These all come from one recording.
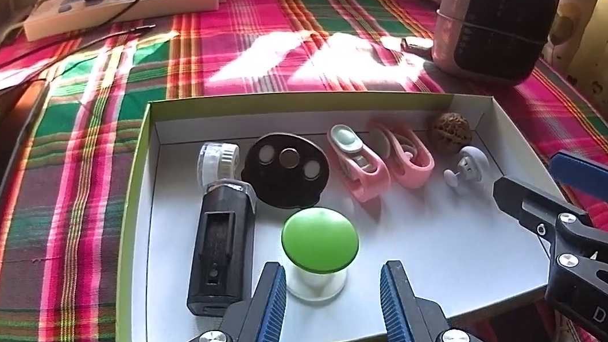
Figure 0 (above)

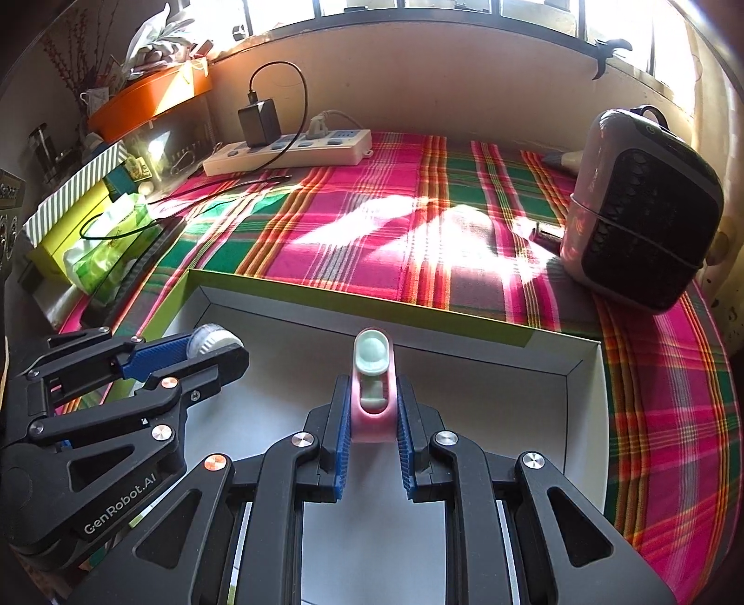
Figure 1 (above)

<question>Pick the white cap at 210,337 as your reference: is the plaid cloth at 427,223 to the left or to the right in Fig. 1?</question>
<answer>Right</answer>
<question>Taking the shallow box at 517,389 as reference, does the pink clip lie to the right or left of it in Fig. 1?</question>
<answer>Left</answer>
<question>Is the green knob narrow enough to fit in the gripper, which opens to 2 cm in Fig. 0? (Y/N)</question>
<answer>N</answer>
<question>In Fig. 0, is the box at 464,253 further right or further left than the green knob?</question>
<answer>Right</answer>
